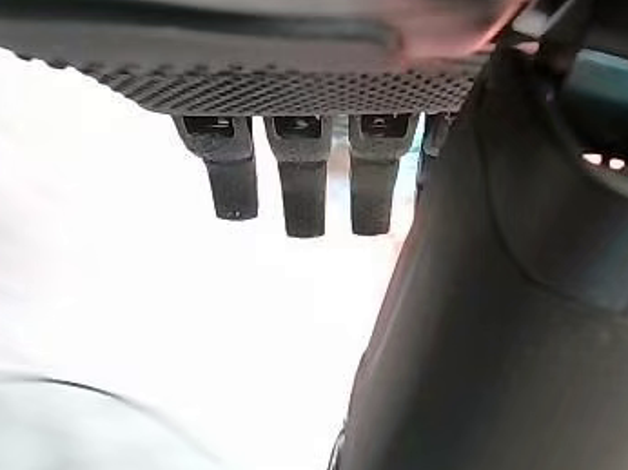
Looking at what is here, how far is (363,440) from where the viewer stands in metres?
0.073

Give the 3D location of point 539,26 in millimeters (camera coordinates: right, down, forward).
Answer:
(23, -21, 57)

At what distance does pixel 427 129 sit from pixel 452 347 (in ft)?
0.219

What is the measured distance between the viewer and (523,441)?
2.28 inches

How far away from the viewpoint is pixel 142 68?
0.226ft

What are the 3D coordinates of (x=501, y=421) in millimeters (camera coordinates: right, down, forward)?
(20, 20, 58)

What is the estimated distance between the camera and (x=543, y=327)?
0.170ft

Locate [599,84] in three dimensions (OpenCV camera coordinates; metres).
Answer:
(0.029, -0.015, 0.055)

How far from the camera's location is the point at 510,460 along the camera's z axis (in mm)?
59

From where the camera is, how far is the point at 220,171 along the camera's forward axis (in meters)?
0.152

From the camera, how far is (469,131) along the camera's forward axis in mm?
60

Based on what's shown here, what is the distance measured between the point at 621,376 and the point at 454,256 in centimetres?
2.0

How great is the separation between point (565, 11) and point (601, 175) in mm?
18

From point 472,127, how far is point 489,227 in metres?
0.012

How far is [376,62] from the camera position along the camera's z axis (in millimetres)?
64

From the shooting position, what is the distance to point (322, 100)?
8.5 centimetres

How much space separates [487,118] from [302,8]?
2.2 cm
